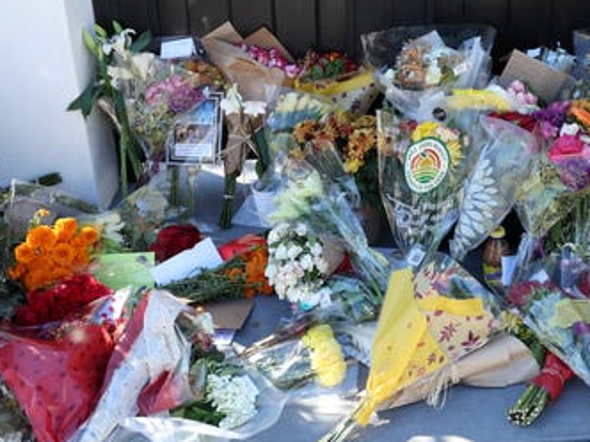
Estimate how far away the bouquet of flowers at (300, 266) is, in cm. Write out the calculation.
Edges: (303, 224), (304, 310)
Physical size ≈ 30.3 cm
Size in pixels = √((304 − 303)² + (310 − 224)²) = 86 px
Focal length ≈ 780 px
Distance from the camera = focal length × physical size / size in pixels = 780 × 30.3 / 86 = 274.8 cm
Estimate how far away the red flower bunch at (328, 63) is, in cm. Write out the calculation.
Edges: (298, 66), (357, 63)
Physical size ≈ 26.0 cm
Size in pixels = √((357 − 298)² + (66 − 63)²) = 59 px
Distance from the camera = focal length × physical size / size in pixels = 780 × 26.0 / 59 = 343.7 cm
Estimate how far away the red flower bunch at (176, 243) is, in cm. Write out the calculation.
Edges: (151, 250), (197, 227)
Physical size ≈ 20.1 cm
Size in pixels = √((197 − 151)² + (250 − 227)²) = 51 px
Distance from the camera = focal length × physical size / size in pixels = 780 × 20.1 / 51 = 307.4 cm
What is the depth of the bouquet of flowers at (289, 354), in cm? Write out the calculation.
Edges: (246, 363), (338, 340)
Physical size ≈ 30.9 cm
Size in pixels = √((338 − 246)² + (363 − 340)²) = 95 px
Distance from the camera = focal length × physical size / size in pixels = 780 × 30.9 / 95 = 253.7 cm
